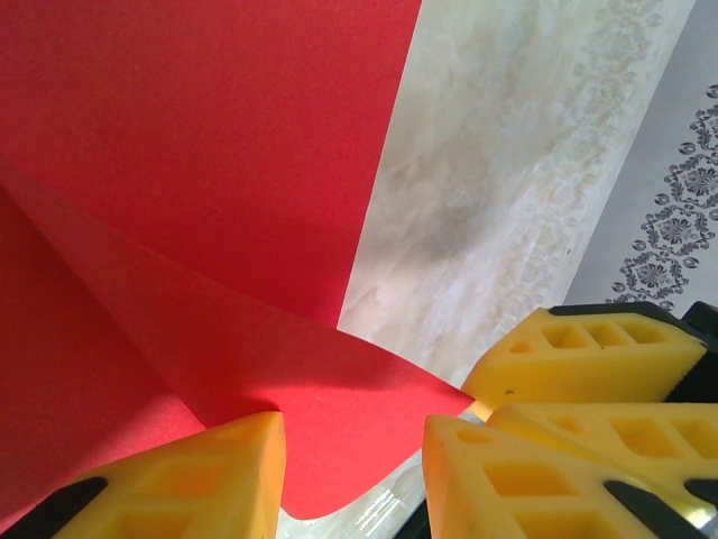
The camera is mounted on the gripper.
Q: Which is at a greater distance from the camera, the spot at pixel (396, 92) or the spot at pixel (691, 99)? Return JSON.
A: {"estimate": "spot at pixel (691, 99)"}
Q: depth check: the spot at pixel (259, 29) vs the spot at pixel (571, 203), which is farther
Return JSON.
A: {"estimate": "spot at pixel (571, 203)"}
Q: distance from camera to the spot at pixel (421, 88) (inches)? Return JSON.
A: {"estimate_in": 4.7}
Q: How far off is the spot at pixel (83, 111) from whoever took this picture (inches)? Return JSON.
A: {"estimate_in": 2.4}
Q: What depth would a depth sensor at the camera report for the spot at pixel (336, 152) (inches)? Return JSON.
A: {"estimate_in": 4.1}
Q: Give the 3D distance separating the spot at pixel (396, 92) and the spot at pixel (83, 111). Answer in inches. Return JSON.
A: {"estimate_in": 2.9}
